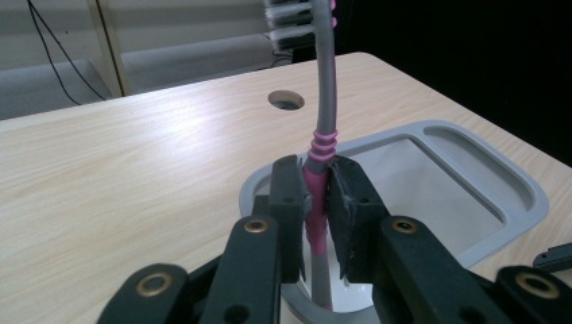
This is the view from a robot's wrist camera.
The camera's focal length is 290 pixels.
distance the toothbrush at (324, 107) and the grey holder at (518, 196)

13.2 centimeters

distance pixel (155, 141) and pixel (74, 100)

128.6 centimeters

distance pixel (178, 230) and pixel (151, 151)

9.8 centimeters

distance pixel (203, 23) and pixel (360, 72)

118.5 centimeters

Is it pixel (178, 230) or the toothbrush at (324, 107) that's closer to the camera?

The toothbrush at (324, 107)

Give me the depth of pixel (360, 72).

48.9 centimeters

